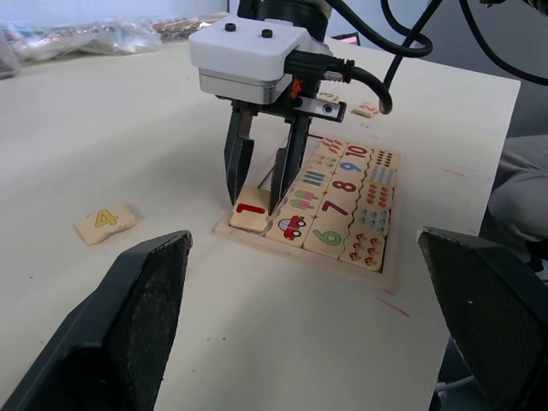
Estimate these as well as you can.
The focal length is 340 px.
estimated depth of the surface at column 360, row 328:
19.6 cm.
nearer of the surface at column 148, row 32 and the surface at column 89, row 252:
The surface at column 89, row 252.
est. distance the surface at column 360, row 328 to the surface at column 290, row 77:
14.8 cm.
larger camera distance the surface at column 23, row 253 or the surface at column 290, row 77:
The surface at column 23, row 253.
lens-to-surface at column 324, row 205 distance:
28.2 cm.
